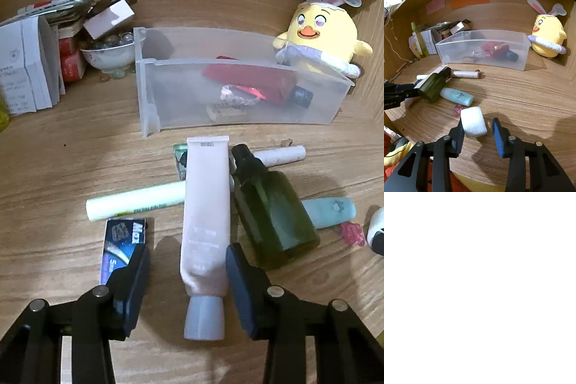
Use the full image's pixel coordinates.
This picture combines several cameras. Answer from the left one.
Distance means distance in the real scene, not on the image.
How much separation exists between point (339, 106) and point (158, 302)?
0.30 metres

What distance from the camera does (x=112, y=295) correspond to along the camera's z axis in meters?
0.07

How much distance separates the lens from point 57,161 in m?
0.18

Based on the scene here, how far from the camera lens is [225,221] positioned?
13.3 centimetres

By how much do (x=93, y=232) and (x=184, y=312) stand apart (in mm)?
82

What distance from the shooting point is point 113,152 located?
194mm

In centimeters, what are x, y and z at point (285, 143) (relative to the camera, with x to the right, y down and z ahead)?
(9.7, -5.0, 21.4)

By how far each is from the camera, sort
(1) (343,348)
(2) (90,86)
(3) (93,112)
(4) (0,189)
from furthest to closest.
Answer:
1. (2) (90,86)
2. (3) (93,112)
3. (4) (0,189)
4. (1) (343,348)

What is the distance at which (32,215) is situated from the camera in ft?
0.48

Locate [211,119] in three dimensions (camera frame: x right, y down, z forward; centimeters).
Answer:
(2.0, -7.4, 21.8)

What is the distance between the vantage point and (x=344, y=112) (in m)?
0.30

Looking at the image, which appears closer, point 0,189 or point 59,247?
point 59,247

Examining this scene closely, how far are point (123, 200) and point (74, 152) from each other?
0.09 metres

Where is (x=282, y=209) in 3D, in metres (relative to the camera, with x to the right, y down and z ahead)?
(0.053, 0.010, 0.123)

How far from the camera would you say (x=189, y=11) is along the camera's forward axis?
0.31m

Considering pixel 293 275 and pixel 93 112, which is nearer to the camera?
pixel 293 275

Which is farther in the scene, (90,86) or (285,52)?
(285,52)

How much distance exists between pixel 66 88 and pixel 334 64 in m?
0.43

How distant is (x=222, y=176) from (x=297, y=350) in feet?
0.39

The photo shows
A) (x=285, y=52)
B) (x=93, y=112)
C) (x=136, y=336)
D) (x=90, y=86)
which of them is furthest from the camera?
(x=285, y=52)

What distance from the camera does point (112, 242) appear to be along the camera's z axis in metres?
0.13

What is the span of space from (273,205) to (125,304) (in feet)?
0.31

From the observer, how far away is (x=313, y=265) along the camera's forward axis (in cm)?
13.8
